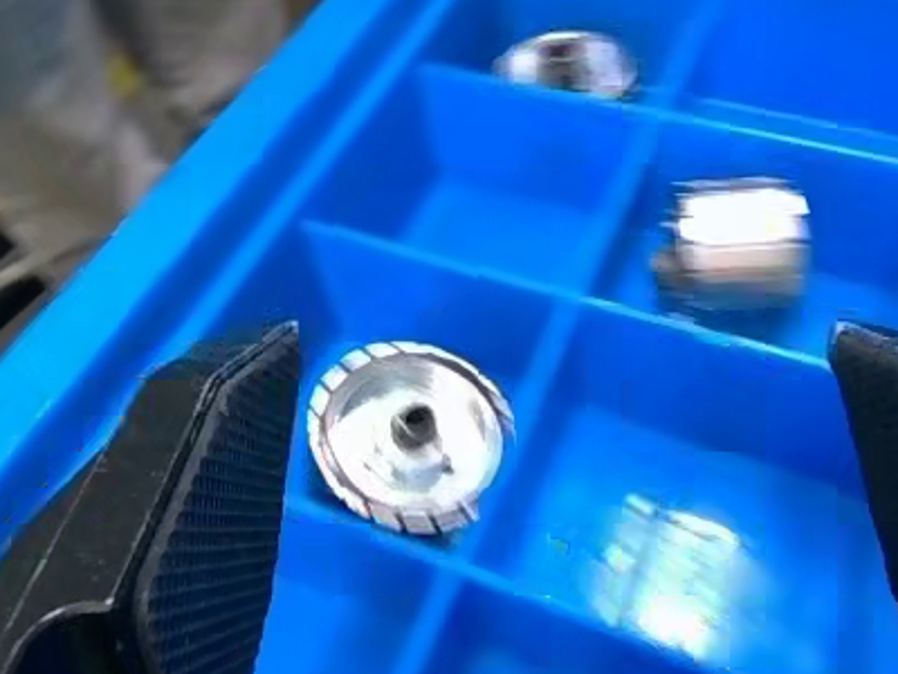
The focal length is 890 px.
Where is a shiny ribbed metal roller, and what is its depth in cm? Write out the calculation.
Location: (411, 427)
Edge pixels: (313, 393), (495, 475)
Size in pixels = sqrt((495 - 313)^2 + (475 - 393)^2) = 200 px
Real size: about 3.4 cm
Depth = focal length * real size / size in pixels = 890 * 3.4 / 200 = 15.1 cm
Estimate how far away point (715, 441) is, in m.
0.157
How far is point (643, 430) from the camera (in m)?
0.161
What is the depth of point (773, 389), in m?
0.146
